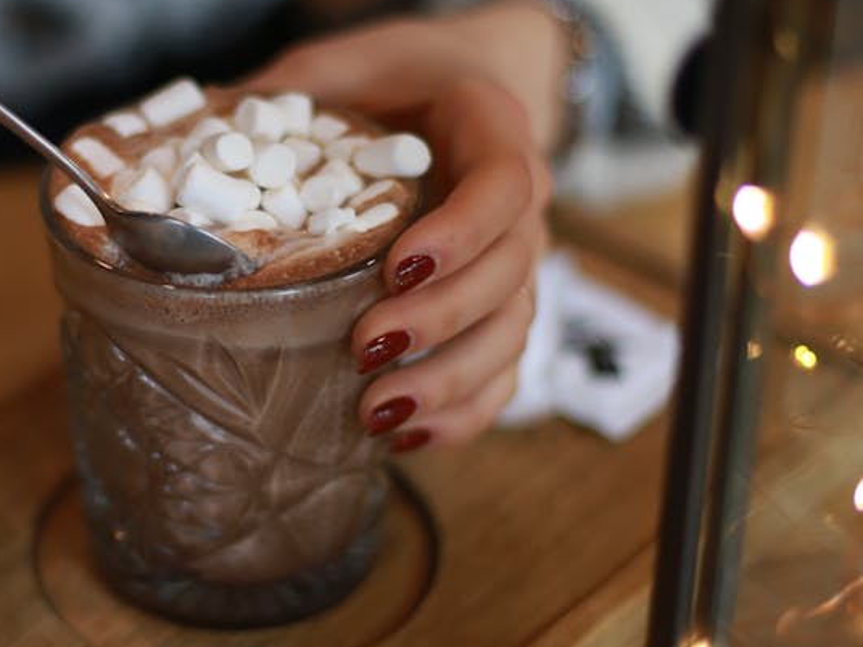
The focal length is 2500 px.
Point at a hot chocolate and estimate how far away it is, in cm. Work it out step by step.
Location: (227, 359)
Edge pixels: (222, 620), (239, 98)
Span in pixels = √((239 - 222)² + (620 - 98)²) = 522 px
True span ≈ 11.7 cm
Distance from the camera = focal length × true span / span in pixels = 2500 × 11.7 / 522 = 56.0 cm
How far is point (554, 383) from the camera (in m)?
0.67
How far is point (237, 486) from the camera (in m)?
0.56
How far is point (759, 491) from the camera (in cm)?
49.6
